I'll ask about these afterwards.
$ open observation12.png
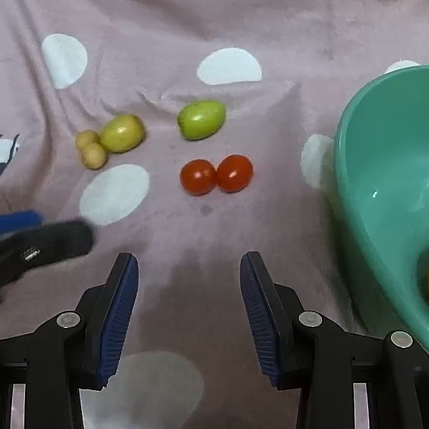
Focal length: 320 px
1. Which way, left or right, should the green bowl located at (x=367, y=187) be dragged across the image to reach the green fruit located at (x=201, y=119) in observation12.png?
Left.
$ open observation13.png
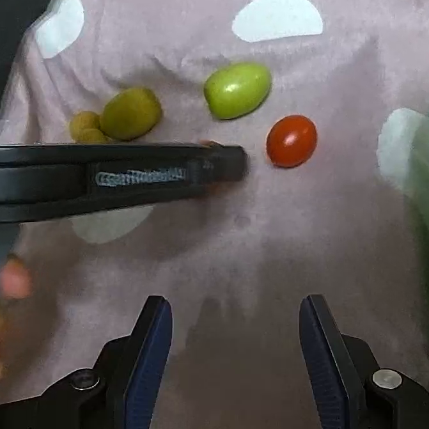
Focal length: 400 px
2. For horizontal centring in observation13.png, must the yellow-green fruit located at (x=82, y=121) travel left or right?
Right.
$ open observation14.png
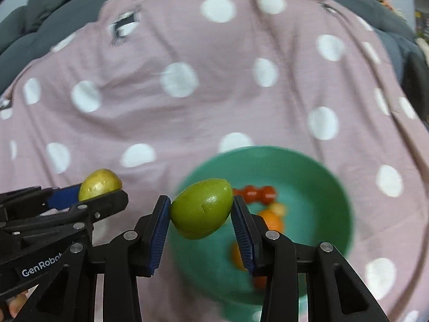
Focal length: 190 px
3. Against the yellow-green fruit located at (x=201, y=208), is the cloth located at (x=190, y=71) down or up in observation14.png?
Up.
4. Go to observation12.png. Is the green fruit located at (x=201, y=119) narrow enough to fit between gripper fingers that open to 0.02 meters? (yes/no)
No.
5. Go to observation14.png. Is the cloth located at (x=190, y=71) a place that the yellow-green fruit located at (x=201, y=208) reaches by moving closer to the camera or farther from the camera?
Farther.
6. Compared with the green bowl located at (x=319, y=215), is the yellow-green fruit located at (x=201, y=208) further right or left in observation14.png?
Left.
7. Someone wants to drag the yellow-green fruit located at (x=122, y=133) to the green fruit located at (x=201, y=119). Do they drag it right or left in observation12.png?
Right.
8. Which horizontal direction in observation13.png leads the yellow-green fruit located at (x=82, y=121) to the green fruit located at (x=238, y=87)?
Right.
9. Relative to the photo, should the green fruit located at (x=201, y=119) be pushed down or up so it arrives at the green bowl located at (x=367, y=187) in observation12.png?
Down.
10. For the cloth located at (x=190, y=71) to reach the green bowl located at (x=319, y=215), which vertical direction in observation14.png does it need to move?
Down.
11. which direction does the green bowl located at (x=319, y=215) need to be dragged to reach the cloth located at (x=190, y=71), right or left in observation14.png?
Left.
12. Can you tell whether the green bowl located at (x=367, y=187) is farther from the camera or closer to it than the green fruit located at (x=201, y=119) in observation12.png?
Closer.
